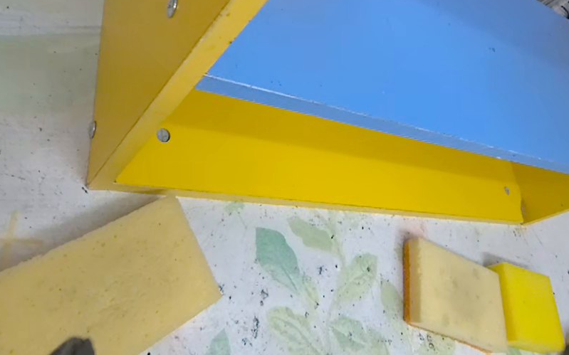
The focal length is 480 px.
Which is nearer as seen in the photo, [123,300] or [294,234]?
[123,300]

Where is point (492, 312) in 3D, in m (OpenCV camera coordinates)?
(0.200, 0.118, 0.465)

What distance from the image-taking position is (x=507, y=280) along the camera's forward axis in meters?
0.49

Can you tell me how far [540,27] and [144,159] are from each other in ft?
1.35

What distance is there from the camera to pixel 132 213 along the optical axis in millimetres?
308

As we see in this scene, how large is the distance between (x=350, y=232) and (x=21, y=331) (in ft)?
0.81

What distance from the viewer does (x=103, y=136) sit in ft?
0.98

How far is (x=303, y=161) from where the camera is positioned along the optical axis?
406 millimetres

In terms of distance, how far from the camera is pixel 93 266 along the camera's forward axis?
0.944 feet

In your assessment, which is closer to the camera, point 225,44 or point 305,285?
point 225,44

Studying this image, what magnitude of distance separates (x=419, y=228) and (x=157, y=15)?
1.086ft

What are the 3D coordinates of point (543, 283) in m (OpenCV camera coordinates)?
(0.284, 0.106, 0.520)

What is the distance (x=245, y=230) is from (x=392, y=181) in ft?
0.54

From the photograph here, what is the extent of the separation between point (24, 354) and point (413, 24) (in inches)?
11.36

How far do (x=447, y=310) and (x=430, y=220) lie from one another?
0.09 m

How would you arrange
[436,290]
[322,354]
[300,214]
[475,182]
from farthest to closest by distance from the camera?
[475,182], [436,290], [300,214], [322,354]

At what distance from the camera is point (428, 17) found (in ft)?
1.13

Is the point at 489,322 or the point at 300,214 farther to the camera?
the point at 489,322

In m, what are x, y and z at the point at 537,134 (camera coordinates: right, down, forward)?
(0.210, -0.033, 0.378)

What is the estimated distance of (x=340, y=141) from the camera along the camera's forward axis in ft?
1.44

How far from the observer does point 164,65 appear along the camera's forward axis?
0.730 ft

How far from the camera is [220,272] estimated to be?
351 millimetres

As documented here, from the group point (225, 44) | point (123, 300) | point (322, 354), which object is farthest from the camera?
point (322, 354)
